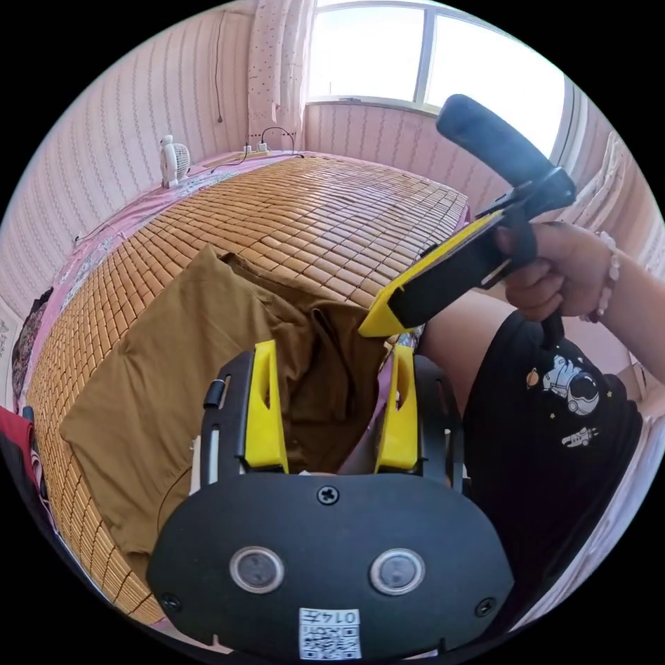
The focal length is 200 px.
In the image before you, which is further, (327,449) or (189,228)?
(189,228)

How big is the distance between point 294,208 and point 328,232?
0.165 metres

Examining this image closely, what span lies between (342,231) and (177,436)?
445 millimetres

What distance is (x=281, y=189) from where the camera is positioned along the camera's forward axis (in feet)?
1.793

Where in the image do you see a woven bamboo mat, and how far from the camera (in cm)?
[326, 214], 43.1 cm

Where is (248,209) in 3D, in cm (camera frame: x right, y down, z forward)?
(-23.9, -34.7, 46.7)

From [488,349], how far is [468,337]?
0.035 metres

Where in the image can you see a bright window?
[432,53]

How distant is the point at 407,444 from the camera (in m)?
0.063

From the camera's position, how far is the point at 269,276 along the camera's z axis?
0.964 feet

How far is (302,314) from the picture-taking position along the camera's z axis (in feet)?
0.829

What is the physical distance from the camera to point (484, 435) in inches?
6.51

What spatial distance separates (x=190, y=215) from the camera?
1.582 feet

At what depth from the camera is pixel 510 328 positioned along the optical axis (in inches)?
7.34

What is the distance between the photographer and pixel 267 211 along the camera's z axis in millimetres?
450

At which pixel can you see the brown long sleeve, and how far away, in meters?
(207, 361), 0.217 meters

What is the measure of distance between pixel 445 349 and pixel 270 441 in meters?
0.272

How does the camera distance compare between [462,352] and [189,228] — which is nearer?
[462,352]

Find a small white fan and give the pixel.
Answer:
(172, 157)

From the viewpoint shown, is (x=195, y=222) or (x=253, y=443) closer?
(x=253, y=443)

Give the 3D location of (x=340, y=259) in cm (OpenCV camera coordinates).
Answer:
(1.4, -12.9, 33.4)
